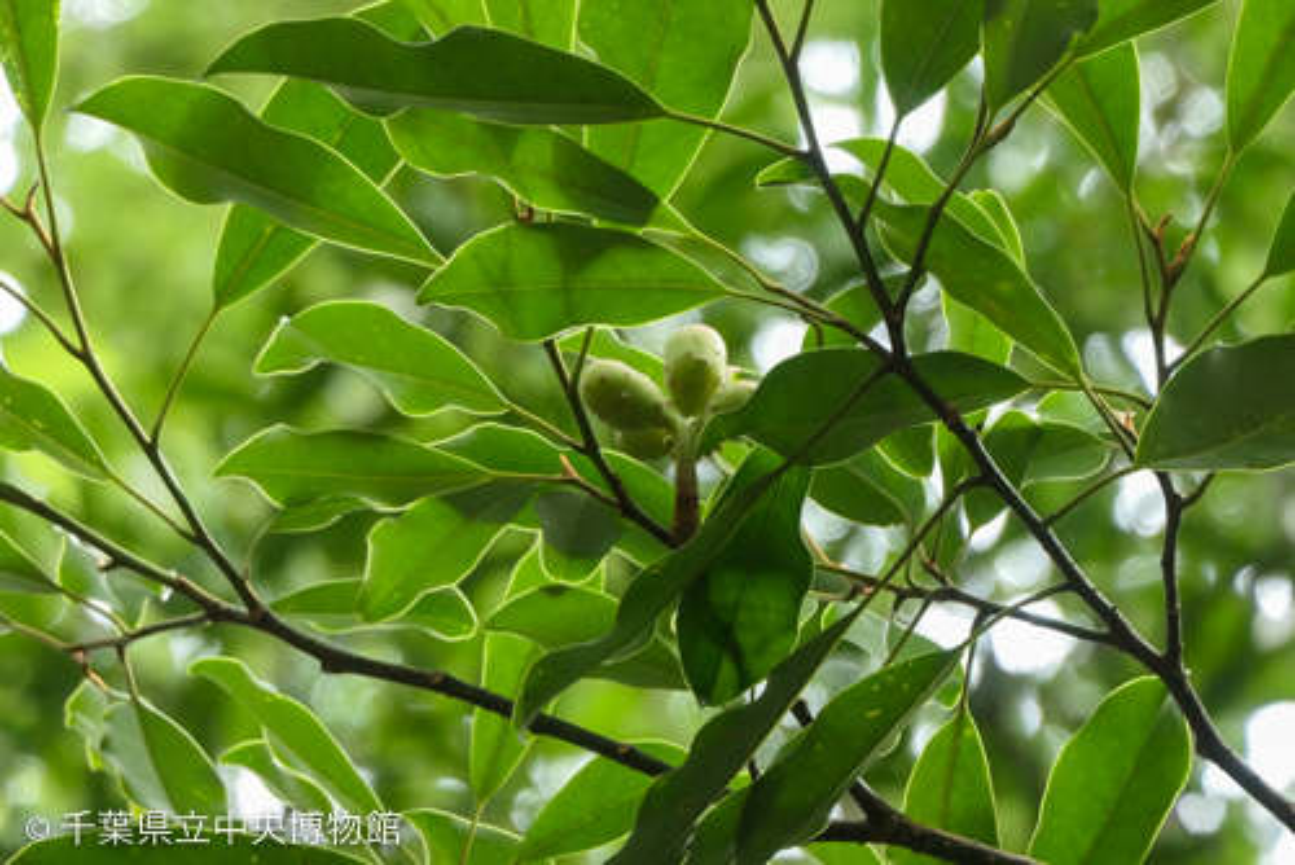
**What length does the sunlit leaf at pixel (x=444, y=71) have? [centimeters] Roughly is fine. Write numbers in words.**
nine centimetres

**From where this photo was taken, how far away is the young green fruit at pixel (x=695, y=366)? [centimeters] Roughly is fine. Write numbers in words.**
forty-eight centimetres

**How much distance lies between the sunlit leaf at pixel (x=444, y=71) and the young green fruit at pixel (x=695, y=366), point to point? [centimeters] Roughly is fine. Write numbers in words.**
eleven centimetres

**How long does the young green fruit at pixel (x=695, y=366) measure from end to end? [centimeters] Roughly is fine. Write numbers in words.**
two centimetres

